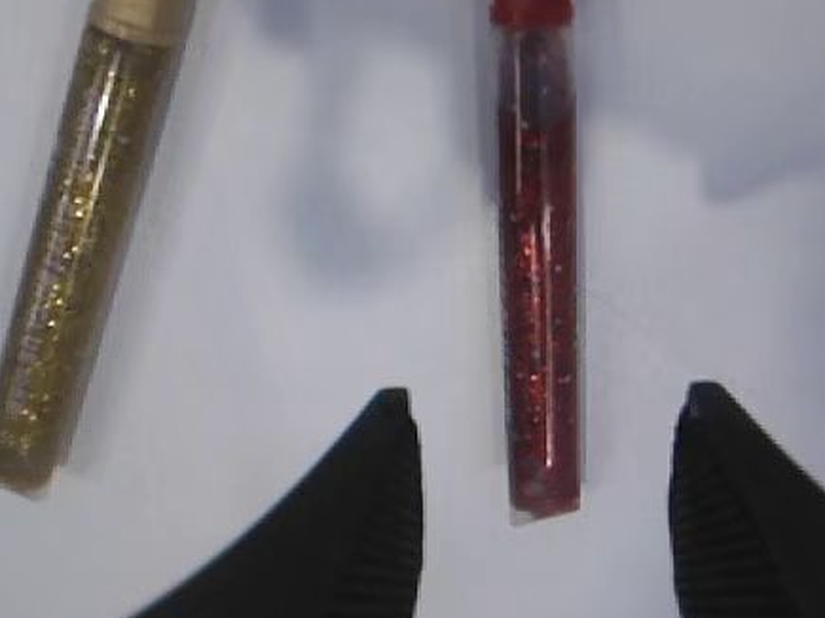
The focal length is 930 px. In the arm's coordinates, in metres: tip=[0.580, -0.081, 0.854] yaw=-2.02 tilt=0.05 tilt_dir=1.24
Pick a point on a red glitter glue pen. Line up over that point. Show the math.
Red glitter glue pen: at (531, 10)
Going straight down, the gripper lands at: (548, 254)
Offset right in the picture ≈ -0.003 m
Offset up in the picture ≈ 0.041 m
Picture right, in the arm's axes = (cos(yaw), sin(yaw)) = (cos(-2.02), sin(-2.02)) = (-0.434, -0.901)
Picture up, in the arm's axes = (-sin(yaw), cos(yaw)) = (0.901, -0.434)
Move = offset right × picture right + offset up × picture up = -0.003 × (-0.434, -0.901) + 0.041 × (0.901, -0.434) = (0.038, -0.015) m
New position = tip + move = (0.580, -0.081) + (0.038, -0.015) = (0.618, -0.096) m
Distance to move = √(0.038² + (-0.015)²) = 0.041 m
Lined up before the move (within 0.02 m)? 0.041 ≥ 0.02, so no
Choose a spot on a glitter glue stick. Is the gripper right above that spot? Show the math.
Glitter glue stick: at (143, 4)
Going straight down, the gripper lands at: (548, 254)
Offset right in the picture ≈ -0.066 m
Offset up in the picture ≈ 0.040 m
Picture right, in the arm's axes = (cos(yaw), sin(yaw)) = (cos(-2.02), sin(-2.02)) = (-0.434, -0.901)
Picture up, in the arm's axes = (-sin(yaw), cos(yaw)) = (0.901, -0.434)
Move = offset right × picture right + offset up × picture up = -0.066 × (-0.434, -0.901) + 0.040 × (0.901, -0.434) = (0.065, 0.042) m
New position = tip + move = (0.580, -0.081) + (0.065, 0.042) = (0.645, -0.039) m
Distance to move = √(0.065² + 0.042²) = 0.077 m
Lined up (within 0.02 m)? 0.077 ≥ 0.02, so no
